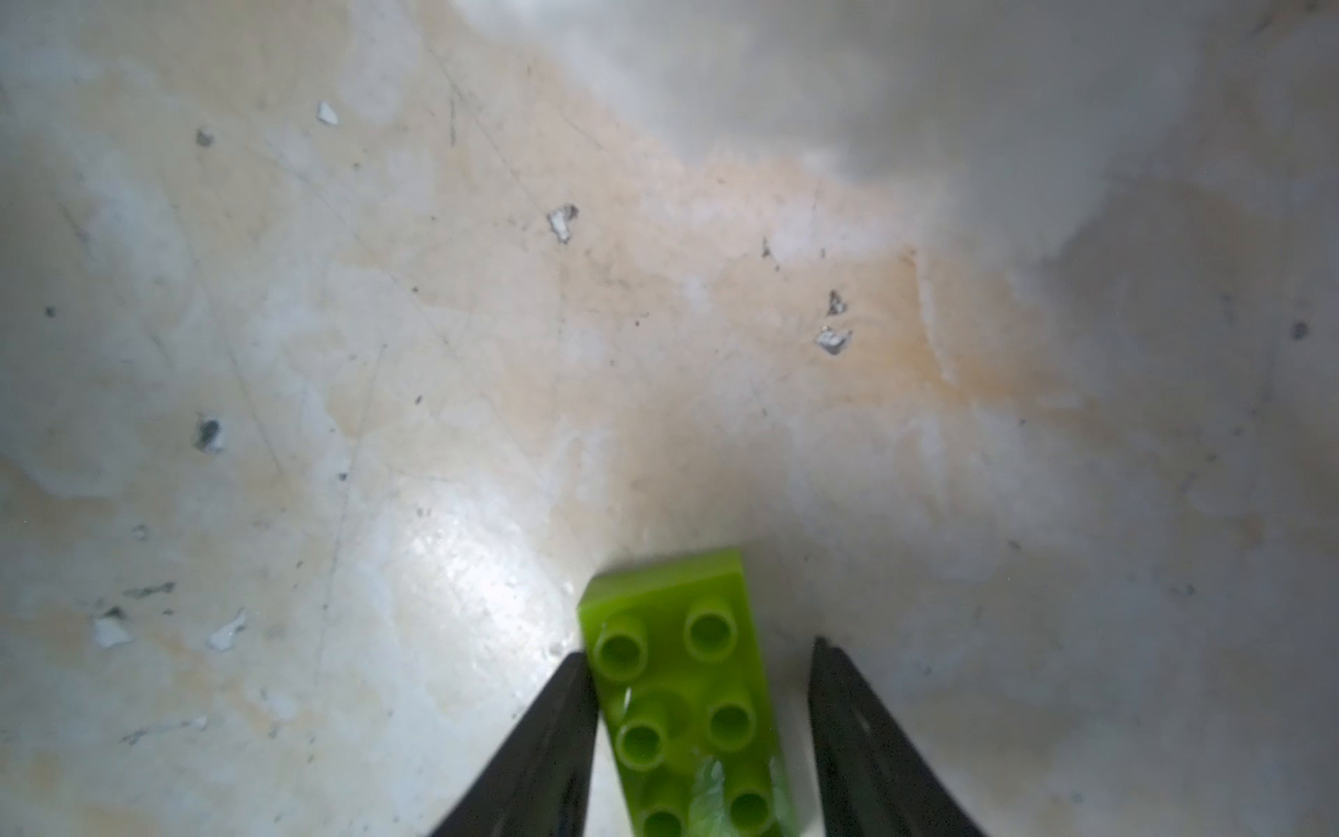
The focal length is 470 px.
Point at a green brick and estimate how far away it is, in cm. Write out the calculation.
Location: (667, 620)
Endpoints: (606, 724), (767, 691)
Span in the image = √((767 - 606)² + (724 - 691)²) = 164 px
True span ≈ 2.8 cm
Depth = focal length × true span / span in the image = 470 × 2.8 / 164 = 8.0 cm
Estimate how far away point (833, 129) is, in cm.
7.9
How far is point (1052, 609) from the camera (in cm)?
8.8
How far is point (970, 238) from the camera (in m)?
0.080
